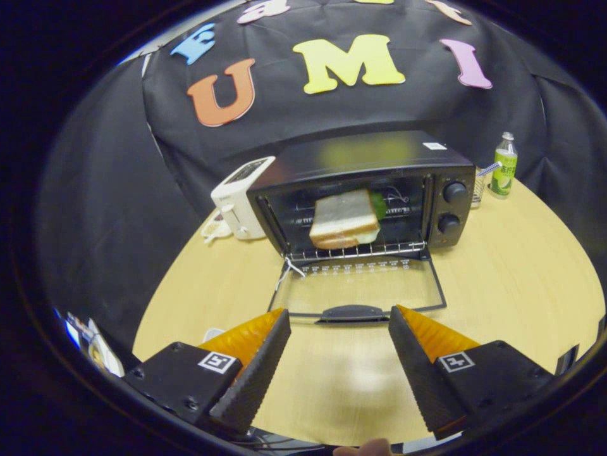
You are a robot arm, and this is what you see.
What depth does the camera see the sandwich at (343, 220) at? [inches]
Its depth is about 11.3 inches.

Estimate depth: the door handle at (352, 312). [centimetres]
I'd say 26.1 centimetres.

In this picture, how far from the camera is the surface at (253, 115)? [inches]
23.9 inches.

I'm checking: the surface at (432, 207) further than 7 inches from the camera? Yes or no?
yes

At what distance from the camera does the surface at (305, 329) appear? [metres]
Close to 0.273 metres.

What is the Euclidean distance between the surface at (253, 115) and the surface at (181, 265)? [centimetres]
Just about 58.9 centimetres.

